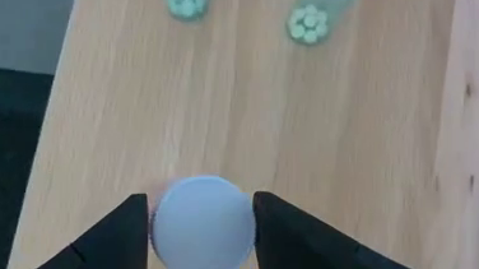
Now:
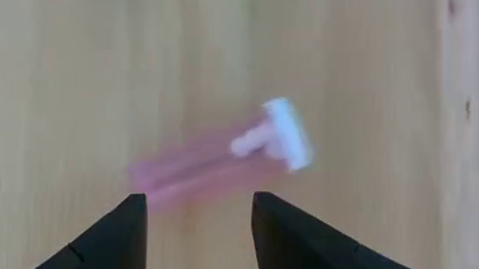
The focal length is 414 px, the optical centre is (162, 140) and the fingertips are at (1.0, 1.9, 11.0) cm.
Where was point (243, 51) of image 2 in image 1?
[282, 95]
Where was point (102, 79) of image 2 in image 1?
[166, 99]
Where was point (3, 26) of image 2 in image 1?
[96, 44]
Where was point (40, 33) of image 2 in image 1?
[124, 55]
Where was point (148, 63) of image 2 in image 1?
[205, 92]
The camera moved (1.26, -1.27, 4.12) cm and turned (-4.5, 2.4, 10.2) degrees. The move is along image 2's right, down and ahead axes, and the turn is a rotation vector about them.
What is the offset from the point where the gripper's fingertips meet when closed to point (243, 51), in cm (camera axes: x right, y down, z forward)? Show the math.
Same point in image 1: (282, 95)
Lens distortion: small
With the camera's turn undone = (282, 95) rotated by (4.5, -2.4, -10.2) degrees = (252, 43)
Parallax in x = 252 - 243 = 9 px, too small to triangulate
Estimated depth ≈ 16.4 cm
Right of the camera = (x - centre x) · depth / focal length = (243 - 162) · 16.4 / 414 = 3.2 cm
Down from the camera = (y - centre y) · depth / focal length = (51 - 140) · 16.4 / 414 = -3.5 cm
Offset = (right, down, depth) - fingertips = (3.2, -3.5, 16.4) - (1.0, 1.9, 11.0) = (2.2, -5.4, 5.4) cm
Between the fingers? no
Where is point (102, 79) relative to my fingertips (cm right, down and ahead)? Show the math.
Same point in image 1: (166, 99)
Lens distortion: small
With the camera's turn undone = (166, 99) rotated by (4.5, -2.4, -10.2) degrees = (138, 67)
Parallax in x = 138 - 102 = 36 px
Pixels from centre = 138 - 162 = -24 px
Depth = (focal length · move right - pixels from centre · move ahead) / parallax = (414 · 1.26 - (-24) · 4.12) / 36 = (521.64 - (-98.88)) / 36 = 620.52 / 36 = 17.2 cm
Right of the camera = (x - centre x) · depth / focal length = (102 - 162) · 17.2 / 414 = -2.5 cm
Down from the camera = (y - centre y) · depth / focal length = (79 - 140) · 17.2 / 414 = -2.5 cm
Offset = (right, down, depth) - fingertips = (-2.5, -2.5, 17.2) - (1.0, 1.9, 11.0) = (-3.5, -4.4, 6.2) cm
Between the fingers? no
